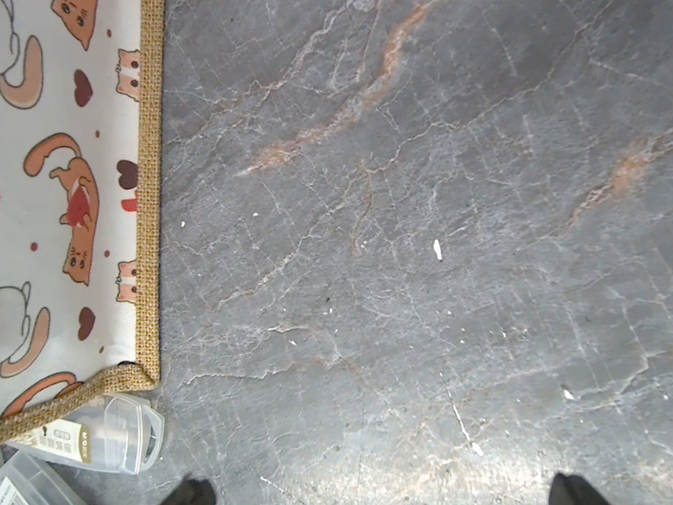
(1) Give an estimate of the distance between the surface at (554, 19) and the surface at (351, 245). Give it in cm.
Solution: 12.9
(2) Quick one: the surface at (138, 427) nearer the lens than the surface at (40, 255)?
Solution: No
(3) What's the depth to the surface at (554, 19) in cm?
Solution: 18.0
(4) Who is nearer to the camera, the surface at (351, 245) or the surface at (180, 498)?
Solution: surface at (180, 498)
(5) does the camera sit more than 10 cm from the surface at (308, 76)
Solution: Yes
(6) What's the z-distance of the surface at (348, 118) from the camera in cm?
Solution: 22.0
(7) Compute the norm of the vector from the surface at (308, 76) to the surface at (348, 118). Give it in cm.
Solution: 2.9
